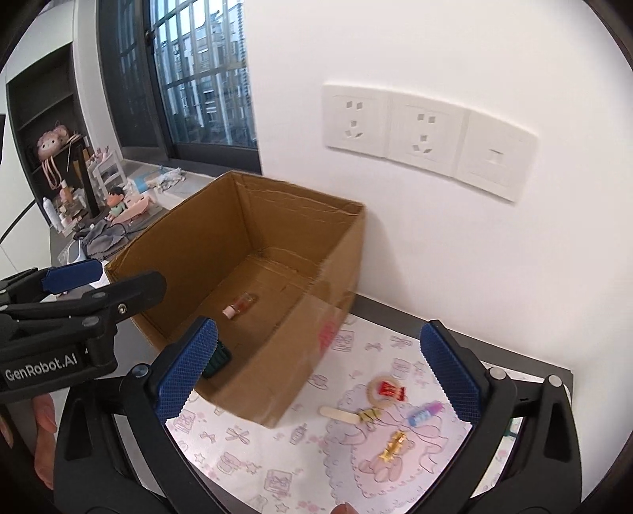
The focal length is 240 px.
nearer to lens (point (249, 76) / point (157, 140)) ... point (249, 76)
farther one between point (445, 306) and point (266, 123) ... point (445, 306)
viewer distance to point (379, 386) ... 34.2 cm
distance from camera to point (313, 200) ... 36.9 cm
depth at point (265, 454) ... 26.6 cm
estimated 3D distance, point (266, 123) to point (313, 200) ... 14.1 cm
